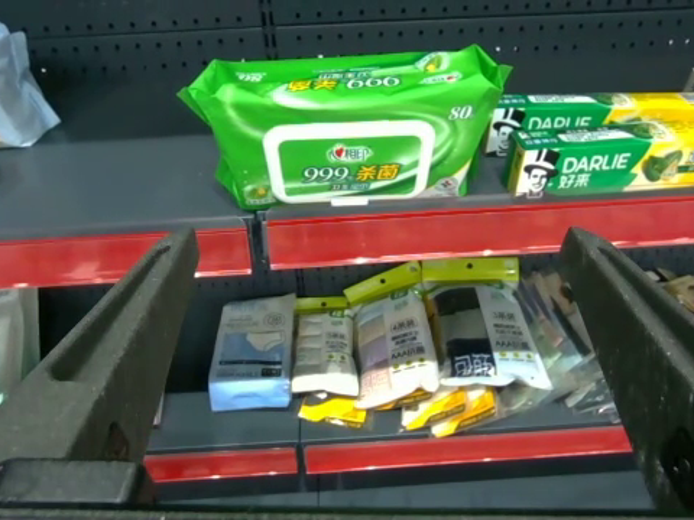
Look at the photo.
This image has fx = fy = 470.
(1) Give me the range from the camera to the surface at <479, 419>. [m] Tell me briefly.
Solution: About 0.64 meters from the camera.
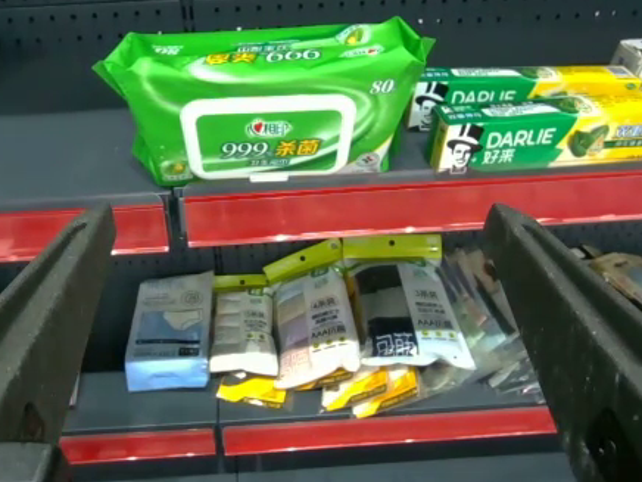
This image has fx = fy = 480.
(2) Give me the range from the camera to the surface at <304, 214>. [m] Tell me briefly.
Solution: About 0.38 meters from the camera.
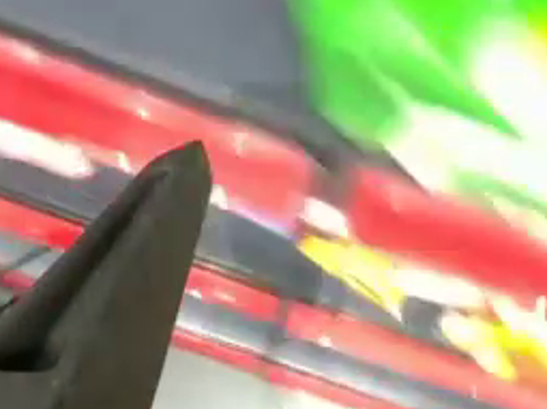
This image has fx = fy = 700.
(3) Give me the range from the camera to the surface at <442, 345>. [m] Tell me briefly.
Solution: About 0.65 meters from the camera.
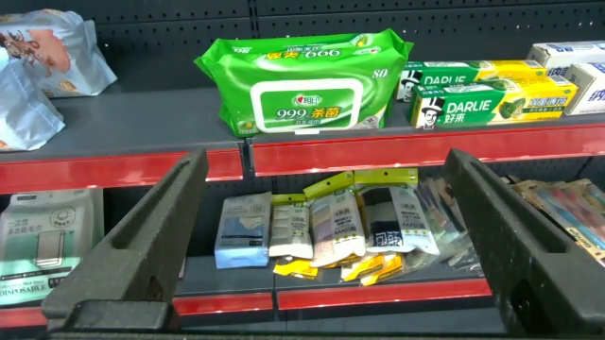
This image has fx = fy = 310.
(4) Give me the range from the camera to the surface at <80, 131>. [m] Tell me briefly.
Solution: About 0.42 meters from the camera.
